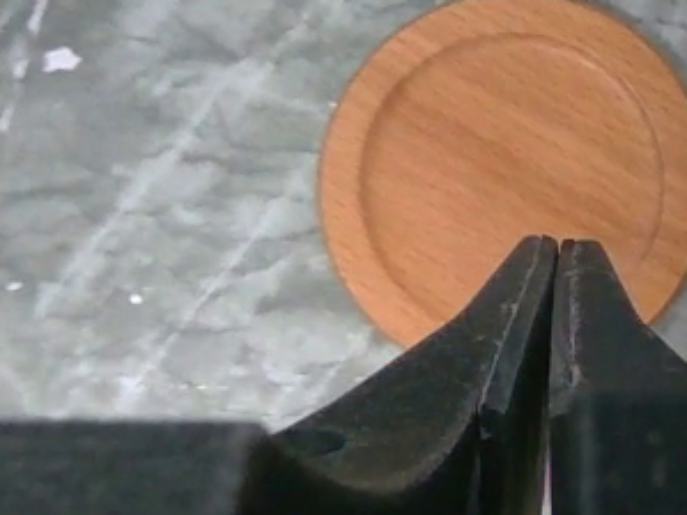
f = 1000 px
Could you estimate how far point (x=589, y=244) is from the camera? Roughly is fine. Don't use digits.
One hundred forty-one millimetres
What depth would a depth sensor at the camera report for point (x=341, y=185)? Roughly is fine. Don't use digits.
Two hundred thirty-eight millimetres
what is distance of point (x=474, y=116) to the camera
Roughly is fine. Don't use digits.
Two hundred thirty millimetres
